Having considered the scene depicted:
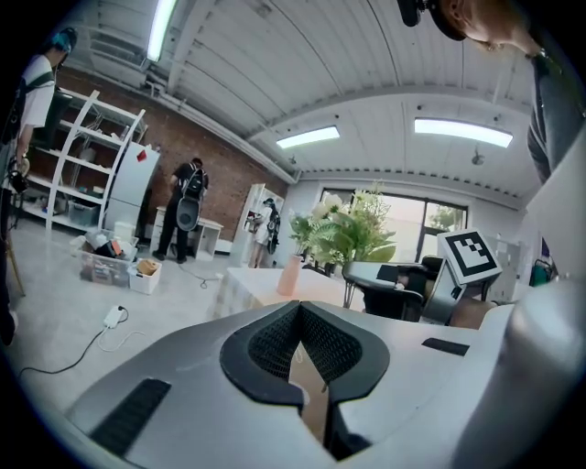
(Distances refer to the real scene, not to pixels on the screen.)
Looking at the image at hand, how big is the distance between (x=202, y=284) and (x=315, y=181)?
11.837 feet

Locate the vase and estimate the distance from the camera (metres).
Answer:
[289,276], 0.425 metres

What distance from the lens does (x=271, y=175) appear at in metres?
3.739

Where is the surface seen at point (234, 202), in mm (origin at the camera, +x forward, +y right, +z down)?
(3136, -1499, -750)

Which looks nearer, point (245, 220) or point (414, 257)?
point (414, 257)

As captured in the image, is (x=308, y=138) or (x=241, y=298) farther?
(x=308, y=138)

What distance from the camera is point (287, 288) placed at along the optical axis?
1.370 feet

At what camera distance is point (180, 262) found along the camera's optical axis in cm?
182.5

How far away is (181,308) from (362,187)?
3811 mm

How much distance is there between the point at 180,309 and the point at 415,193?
4.202 m

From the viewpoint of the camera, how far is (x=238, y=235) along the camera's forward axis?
319.0 centimetres

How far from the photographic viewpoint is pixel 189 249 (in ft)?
7.688

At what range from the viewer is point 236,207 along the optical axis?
3.199 meters

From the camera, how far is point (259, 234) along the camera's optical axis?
8.978ft

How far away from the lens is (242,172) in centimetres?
309.5

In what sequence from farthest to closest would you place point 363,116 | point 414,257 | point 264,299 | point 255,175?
point 255,175 > point 414,257 > point 363,116 > point 264,299

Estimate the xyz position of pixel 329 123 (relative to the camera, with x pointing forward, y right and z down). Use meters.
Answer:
(1.898, 0.528, -1.827)

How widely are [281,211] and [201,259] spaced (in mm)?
2659
